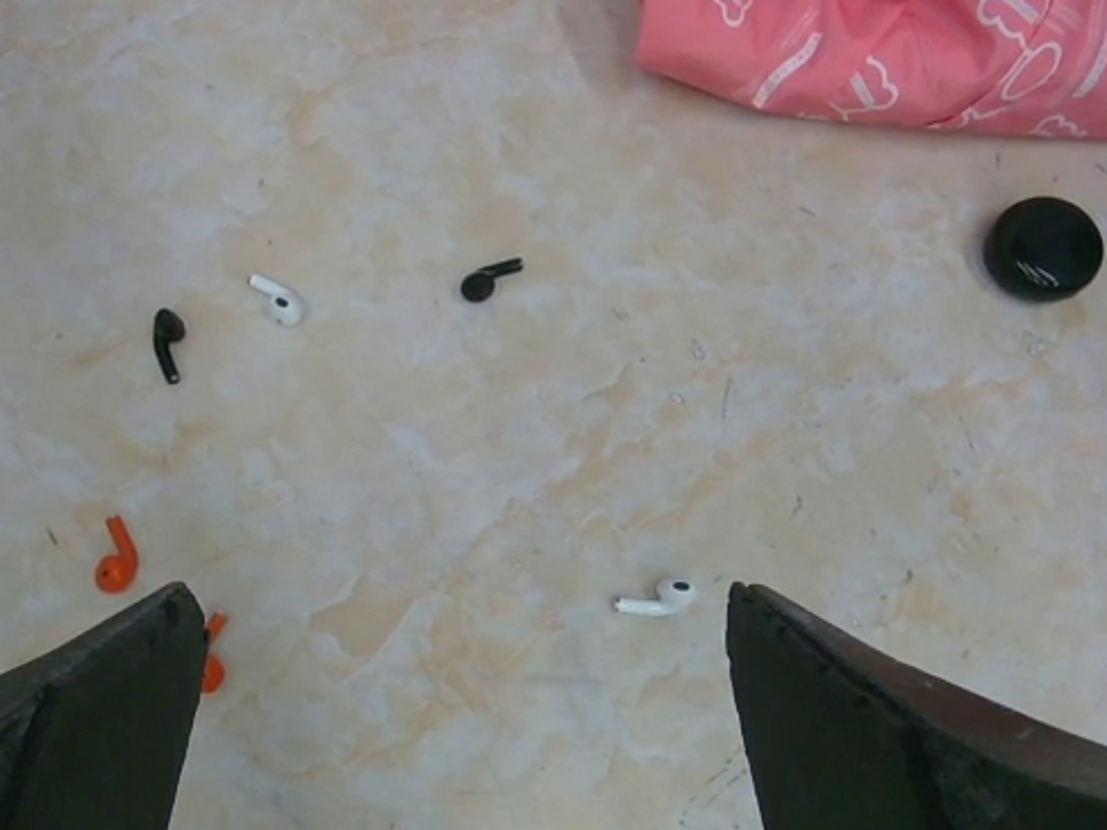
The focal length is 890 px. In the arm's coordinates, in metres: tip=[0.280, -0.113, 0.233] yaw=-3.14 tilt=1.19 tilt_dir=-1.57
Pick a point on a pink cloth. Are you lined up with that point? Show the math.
Pink cloth: pixel (992, 39)
Going straight down, the gripper lands at: (475, 711)
Gap right in the image ~ 0.218 m
Gap up in the image ~ 0.270 m
Image right, in the arm's axes = (cos(yaw), sin(yaw)) = (cos(-3.14), sin(-3.14)) = (-1.000, -0.002)
Image up, in the arm's axes = (-sin(yaw), cos(yaw)) = (0.002, -1.000)
Move = gap right * image right + gap up * image up = 0.218 * (-1.000, -0.002) + 0.270 * (0.002, -1.000) = (-0.217, -0.270) m
Target = tip + move = (0.280, -0.113) + (-0.217, -0.270) = (0.063, -0.383) m
Length of the move = sqrt((-0.217)**2 + (-0.270)**2) = 0.346 m
Lined up (within 0.02 m)? 0.346 >= 0.02, so no
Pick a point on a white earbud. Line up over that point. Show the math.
White earbud: pixel (673, 594)
Going straight down, the gripper lands at: (475, 711)
Gap right in the image ~ 0.081 m
Gap up in the image ~ 0.046 m
Image right, in the arm's axes = (cos(yaw), sin(yaw)) = (cos(-3.14), sin(-3.14)) = (-1.000, -0.002)
Image up, in the arm's axes = (-sin(yaw), cos(yaw)) = (0.002, -1.000)
Move = gap right * image right + gap up * image up = 0.081 * (-1.000, -0.002) + 0.046 * (0.002, -1.000) = (-0.081, -0.046) m
Target = tip + move = (0.280, -0.113) + (-0.081, -0.046) = (0.199, -0.159) m
Length of the move = sqrt((-0.081)**2 + (-0.046)**2) = 0.093 m
Already lined up (within 0.02 m)? 0.093 >= 0.02, so no
